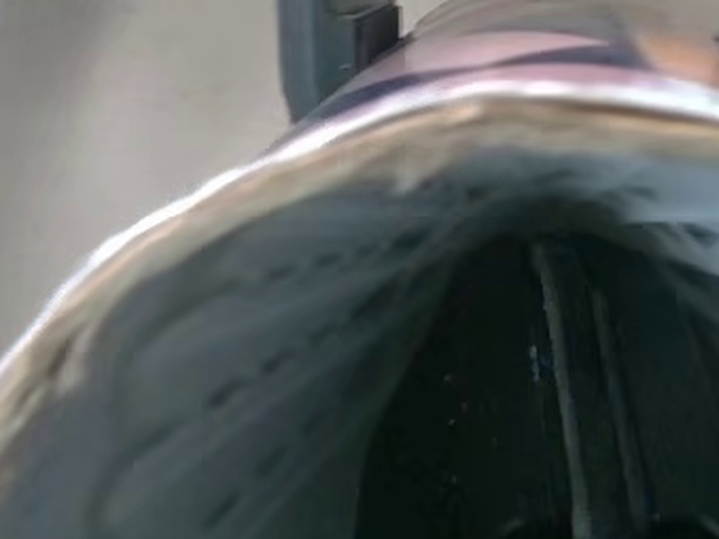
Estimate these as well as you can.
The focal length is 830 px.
> Work out how far the tube near (x=221, y=480) is from the camera's viewpoint.
~0.071 m
> Okay, the point at (x=20, y=200) versus the point at (x=573, y=289): which one's closer to the camera?
The point at (x=573, y=289)
> Tell me the distance from the viewpoint to the point at (x=597, y=385).
~0.062 m
> Give the depth of the point at (x=700, y=402) relative to the camera.
~0.061 m
